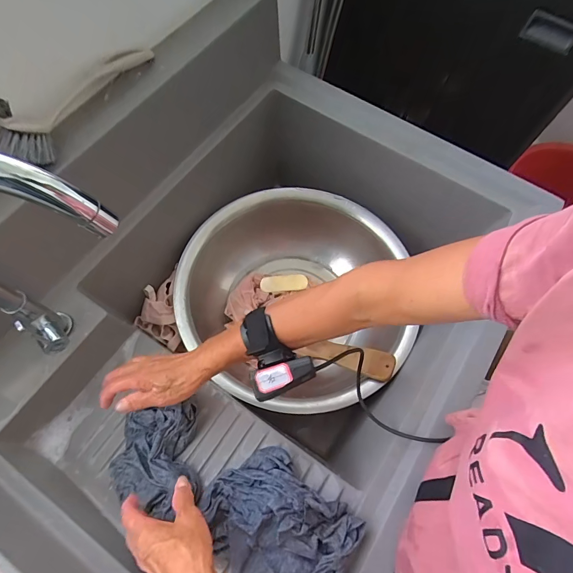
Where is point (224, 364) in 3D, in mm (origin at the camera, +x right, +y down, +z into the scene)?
(-68, 85, 380)

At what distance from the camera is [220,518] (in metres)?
0.386

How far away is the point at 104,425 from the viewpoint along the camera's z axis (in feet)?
1.583

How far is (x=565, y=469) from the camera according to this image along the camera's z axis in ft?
0.664

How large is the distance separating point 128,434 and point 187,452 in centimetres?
8.6

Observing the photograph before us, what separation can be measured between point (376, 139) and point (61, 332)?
23.00 inches

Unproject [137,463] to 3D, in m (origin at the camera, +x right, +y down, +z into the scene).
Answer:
(-0.186, 0.221, 0.421)

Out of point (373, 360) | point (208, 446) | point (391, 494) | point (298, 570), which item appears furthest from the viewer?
point (373, 360)

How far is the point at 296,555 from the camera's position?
13.98 inches

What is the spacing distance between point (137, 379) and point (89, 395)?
168 mm

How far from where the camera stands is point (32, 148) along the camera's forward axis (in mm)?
400

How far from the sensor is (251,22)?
0.557 metres

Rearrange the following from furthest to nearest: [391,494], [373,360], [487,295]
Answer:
[373,360]
[391,494]
[487,295]

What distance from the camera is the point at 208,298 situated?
0.764m

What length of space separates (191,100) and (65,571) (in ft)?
2.025

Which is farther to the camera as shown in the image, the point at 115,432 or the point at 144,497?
the point at 115,432

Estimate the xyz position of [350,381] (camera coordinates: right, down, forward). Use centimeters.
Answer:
(10.5, 16.0, 58.6)

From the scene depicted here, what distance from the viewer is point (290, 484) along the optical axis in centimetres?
38.7

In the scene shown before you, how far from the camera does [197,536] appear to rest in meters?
0.291

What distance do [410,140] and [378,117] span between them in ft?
0.226

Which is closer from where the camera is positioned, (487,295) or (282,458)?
(487,295)

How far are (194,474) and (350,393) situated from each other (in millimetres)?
257

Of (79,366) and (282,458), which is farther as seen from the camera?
(79,366)
